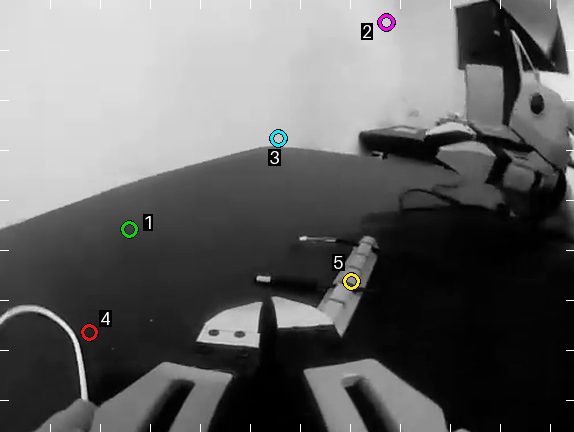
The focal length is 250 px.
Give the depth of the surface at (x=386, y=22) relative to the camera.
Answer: 116.4 centimetres
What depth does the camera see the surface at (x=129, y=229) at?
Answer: 22.3 centimetres
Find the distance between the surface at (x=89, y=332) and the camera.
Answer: 9.9 centimetres
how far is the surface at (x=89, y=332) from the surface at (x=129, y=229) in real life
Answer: 14.6 centimetres
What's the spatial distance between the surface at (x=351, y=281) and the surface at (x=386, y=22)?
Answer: 178.3 centimetres
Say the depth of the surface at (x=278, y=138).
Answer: 69.5 centimetres
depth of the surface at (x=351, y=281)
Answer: 14.5 centimetres
